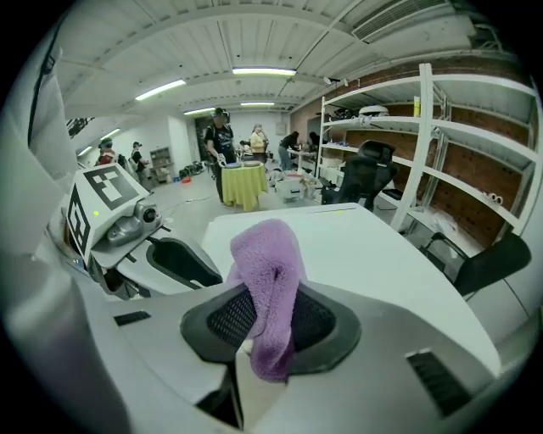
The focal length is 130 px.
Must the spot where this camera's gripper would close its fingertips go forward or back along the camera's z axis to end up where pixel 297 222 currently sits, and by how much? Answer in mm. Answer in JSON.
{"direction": "forward", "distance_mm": 312}

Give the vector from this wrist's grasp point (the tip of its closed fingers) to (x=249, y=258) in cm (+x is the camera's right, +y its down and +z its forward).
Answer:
(-0.8, -2.5, -2.8)

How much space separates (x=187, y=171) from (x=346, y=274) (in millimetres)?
5465

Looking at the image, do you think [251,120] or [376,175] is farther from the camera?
[251,120]

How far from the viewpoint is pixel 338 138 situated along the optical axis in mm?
2522

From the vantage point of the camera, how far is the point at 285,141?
371.6cm

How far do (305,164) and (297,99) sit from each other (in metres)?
2.681

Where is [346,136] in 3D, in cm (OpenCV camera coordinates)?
(157.0, -168.5, 227.2)

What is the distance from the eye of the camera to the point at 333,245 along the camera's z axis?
324mm

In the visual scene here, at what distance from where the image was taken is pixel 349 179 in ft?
3.165

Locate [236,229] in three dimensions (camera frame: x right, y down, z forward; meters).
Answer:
(-0.118, 0.045, 0.395)

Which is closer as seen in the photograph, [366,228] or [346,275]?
[346,275]

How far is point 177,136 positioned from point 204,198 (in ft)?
11.634

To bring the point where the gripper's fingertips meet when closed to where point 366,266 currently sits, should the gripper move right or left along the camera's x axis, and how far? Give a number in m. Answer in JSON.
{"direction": "right", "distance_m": 0.229}

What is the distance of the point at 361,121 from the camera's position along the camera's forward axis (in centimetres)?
121.5

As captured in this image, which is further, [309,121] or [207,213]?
[309,121]

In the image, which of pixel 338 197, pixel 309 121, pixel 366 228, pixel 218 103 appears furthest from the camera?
pixel 218 103

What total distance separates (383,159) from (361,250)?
2.969 feet

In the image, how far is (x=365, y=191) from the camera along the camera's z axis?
1.003m

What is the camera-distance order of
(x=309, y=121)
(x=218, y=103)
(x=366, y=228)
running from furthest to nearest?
(x=218, y=103)
(x=309, y=121)
(x=366, y=228)

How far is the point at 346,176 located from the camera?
3.182 ft

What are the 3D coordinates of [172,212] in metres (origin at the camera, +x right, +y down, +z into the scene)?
(-1.970, -0.056, 2.122)

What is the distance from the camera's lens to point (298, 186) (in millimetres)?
2182

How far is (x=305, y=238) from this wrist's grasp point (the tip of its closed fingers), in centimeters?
26.4

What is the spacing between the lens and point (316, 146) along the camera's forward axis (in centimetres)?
320.7

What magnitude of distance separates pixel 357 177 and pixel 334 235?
85.6 cm

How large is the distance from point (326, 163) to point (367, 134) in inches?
37.80
